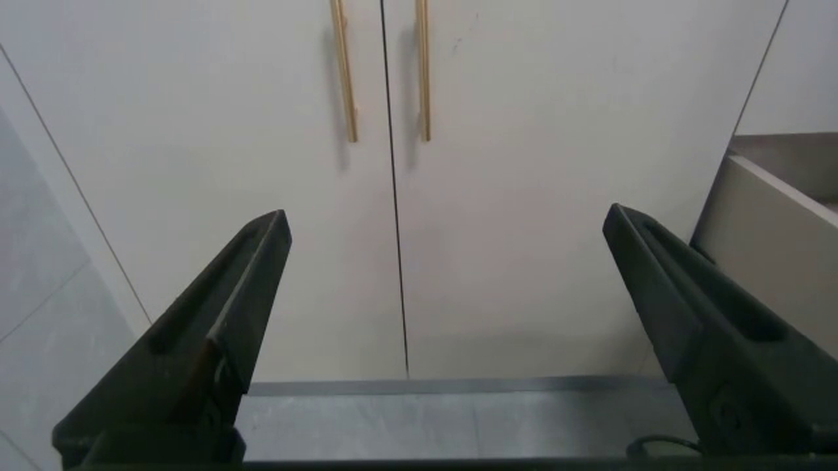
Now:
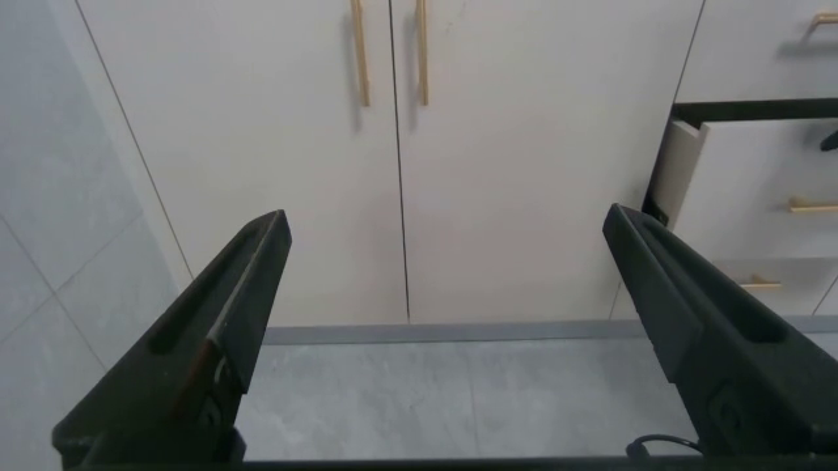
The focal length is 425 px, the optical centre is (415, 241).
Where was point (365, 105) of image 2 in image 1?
[354, 140]
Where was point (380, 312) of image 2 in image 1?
[374, 365]
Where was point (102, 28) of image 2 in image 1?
[17, 42]
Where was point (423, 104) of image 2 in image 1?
[425, 138]
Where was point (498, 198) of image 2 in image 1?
[514, 245]
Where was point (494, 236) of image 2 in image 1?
[507, 286]
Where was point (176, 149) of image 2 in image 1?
[124, 189]
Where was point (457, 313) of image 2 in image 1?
[463, 367]
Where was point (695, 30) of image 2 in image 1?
[771, 49]
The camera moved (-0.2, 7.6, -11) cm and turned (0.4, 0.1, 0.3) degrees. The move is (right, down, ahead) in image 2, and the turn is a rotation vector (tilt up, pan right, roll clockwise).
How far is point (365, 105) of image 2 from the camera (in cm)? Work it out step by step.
Same point in image 1: (354, 140)
Lens distortion: small
Corrected for the turn = (354, 140) rotated by (-0.4, -0.1, -0.3) degrees = (353, 143)
Disparity in y = 143 − 105 = 38 px
Pixels from centre = 143 − 241 = -98 px
Depth = (focal length × move down − pixels from centre × move ahead) / disparity = (425 × 7.6 − (-98) × (-11)) / 38 = (3230 − 1078) / 38 = 2152 / 38 = 56.6 cm
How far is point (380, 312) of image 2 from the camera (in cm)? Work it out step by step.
Same point in image 1: (374, 365)
Lens distortion: small
Corrected for the turn = (374, 365) rotated by (-0.4, -0.1, -0.3) degrees = (374, 368)
Disparity in y = 368 − 312 = 56 px
Pixels from centre = 368 − 241 = 127 px
Depth = (focal length × move down − pixels from centre × move ahead) / disparity = (425 × 7.6 − 127 × (-11)) / 56 = (3230 − (-1397)) / 56 = 4627 / 56 = 82.6 cm
